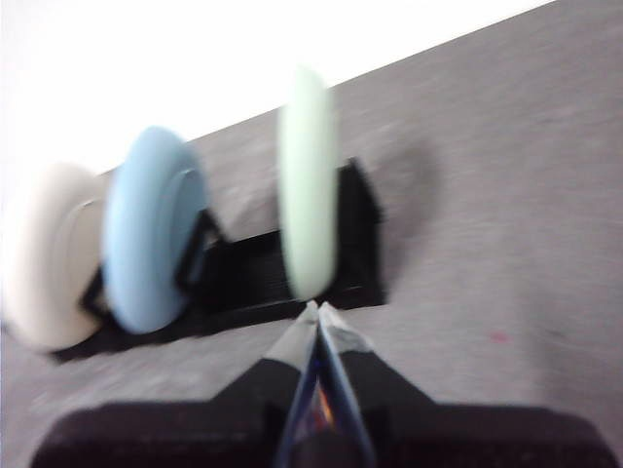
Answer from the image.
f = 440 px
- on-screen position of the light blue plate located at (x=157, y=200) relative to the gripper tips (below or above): above
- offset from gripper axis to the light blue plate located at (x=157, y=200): left by 12.9 centimeters and down by 3.1 centimeters
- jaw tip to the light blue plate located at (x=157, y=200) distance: 25.9 centimeters
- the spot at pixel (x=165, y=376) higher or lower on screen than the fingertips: lower
